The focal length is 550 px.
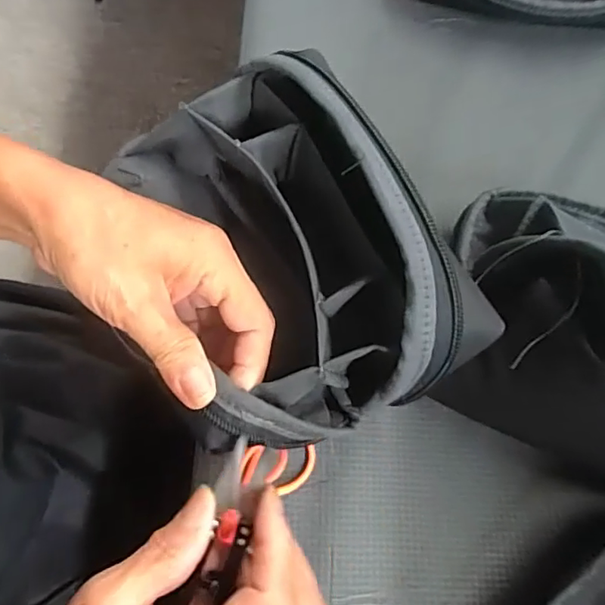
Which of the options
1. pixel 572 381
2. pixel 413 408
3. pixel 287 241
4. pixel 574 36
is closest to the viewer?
pixel 572 381

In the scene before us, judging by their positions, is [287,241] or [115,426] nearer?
[287,241]

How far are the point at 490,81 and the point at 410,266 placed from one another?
27.4cm

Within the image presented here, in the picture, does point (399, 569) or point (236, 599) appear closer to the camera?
point (236, 599)

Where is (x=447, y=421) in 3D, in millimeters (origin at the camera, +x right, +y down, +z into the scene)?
(75, 61, 305)

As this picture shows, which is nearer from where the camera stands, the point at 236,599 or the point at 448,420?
the point at 236,599

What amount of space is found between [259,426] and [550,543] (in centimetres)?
17.0

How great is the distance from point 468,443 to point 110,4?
1.523m

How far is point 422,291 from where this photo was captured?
0.196m

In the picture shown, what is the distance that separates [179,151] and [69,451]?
0.814 feet

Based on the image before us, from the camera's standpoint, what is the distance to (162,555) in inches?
8.29

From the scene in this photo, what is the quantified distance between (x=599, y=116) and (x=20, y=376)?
45.8 centimetres

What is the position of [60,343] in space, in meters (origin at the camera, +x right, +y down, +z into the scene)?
(-0.186, 0.030, 0.406)

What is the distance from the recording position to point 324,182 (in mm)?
270

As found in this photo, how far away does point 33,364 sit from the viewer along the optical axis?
0.394 metres

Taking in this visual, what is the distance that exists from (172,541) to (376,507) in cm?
12.1

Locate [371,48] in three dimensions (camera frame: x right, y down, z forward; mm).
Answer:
(51, -194, 403)

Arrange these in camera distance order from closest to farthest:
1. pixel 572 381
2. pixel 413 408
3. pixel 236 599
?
1. pixel 236 599
2. pixel 572 381
3. pixel 413 408

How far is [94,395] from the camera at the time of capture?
0.405m

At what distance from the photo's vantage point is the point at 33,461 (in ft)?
1.271

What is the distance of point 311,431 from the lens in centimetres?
23.0

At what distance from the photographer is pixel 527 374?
23.4cm

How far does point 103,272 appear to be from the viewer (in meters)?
0.199
